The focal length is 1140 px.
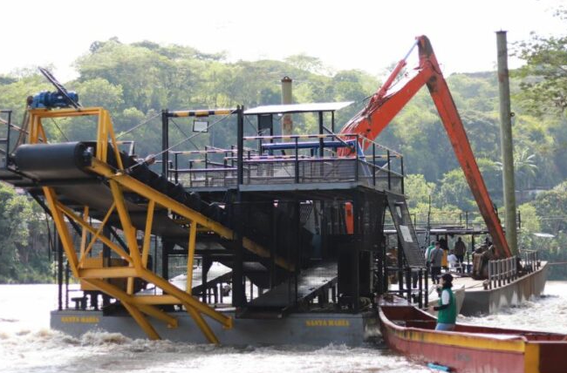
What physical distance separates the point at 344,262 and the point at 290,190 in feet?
7.78

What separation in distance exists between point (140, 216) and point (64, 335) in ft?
12.4

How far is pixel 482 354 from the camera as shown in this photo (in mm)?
18042

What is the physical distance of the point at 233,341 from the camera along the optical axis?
25.1 m

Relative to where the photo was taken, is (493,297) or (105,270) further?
(493,297)

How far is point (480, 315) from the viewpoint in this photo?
34506 millimetres

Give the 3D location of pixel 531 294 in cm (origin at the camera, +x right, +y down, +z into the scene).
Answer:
(1031, 448, 4717)

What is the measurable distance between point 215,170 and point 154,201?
325 centimetres

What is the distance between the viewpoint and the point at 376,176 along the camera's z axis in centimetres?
2733

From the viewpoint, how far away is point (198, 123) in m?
25.2

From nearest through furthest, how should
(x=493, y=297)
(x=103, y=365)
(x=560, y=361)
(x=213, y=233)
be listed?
(x=560, y=361) < (x=103, y=365) < (x=213, y=233) < (x=493, y=297)

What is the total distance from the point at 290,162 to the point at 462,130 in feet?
56.6

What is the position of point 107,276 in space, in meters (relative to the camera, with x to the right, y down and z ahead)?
(-3.69, 1.89, 23.87)

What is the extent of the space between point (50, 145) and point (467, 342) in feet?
28.1

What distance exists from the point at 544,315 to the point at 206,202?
16.9 metres

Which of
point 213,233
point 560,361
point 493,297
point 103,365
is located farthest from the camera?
point 493,297

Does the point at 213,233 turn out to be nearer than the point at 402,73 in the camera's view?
Yes

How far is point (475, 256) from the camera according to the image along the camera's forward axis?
138ft

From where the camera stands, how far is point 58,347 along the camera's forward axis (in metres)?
25.4

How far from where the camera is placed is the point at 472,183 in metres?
42.5

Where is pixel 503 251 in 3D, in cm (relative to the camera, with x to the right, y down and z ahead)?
(877, 259, 4516)

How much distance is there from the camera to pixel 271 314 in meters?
24.7

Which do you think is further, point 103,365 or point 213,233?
point 213,233
